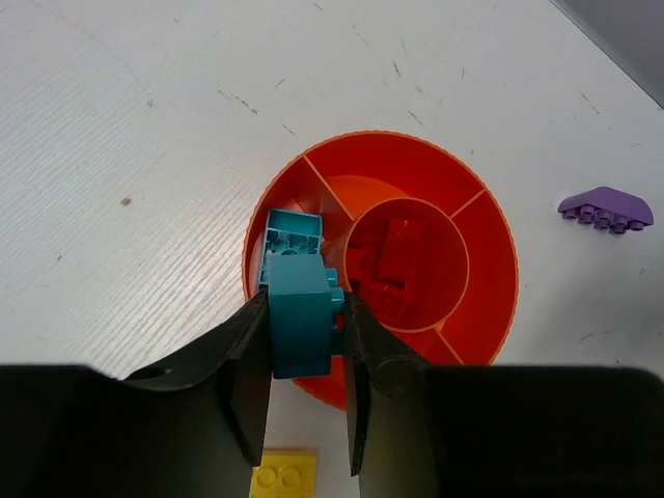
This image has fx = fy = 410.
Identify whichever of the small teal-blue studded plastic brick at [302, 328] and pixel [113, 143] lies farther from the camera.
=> pixel [113, 143]
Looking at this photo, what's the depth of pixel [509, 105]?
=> approximately 35.0 cm
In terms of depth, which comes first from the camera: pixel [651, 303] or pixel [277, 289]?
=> pixel [277, 289]
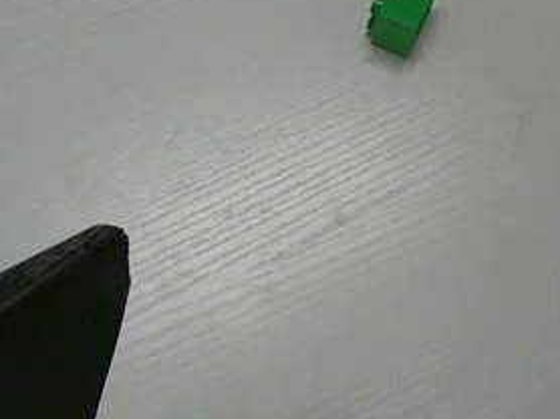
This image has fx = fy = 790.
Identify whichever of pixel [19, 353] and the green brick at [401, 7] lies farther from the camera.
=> the green brick at [401, 7]
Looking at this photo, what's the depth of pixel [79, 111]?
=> approximately 36.3 cm
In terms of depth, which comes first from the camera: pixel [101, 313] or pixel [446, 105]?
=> pixel [101, 313]
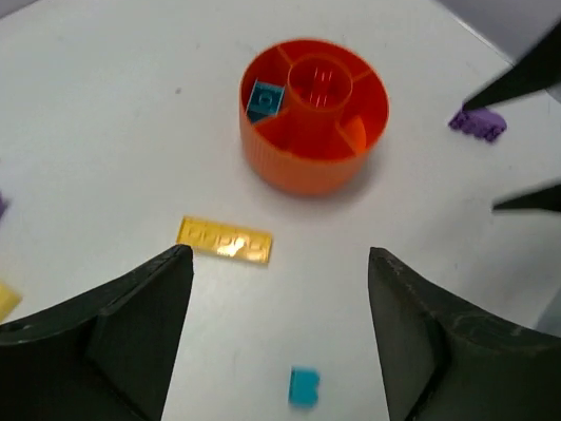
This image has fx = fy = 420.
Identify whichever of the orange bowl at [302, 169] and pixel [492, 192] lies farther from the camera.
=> pixel [492, 192]
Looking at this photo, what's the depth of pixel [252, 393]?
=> approximately 39.1 cm
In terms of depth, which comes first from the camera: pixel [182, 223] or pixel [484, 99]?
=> pixel [484, 99]
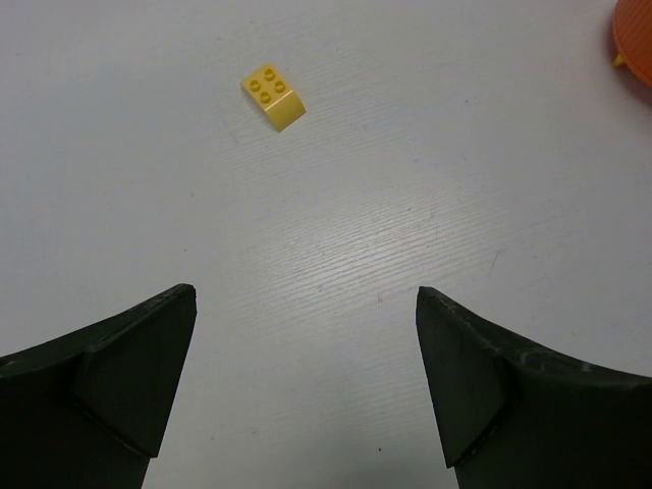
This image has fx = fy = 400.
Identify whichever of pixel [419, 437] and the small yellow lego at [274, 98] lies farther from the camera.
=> the small yellow lego at [274, 98]
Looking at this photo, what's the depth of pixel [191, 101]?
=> approximately 38.4 cm
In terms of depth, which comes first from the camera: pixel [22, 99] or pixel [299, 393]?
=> pixel [299, 393]
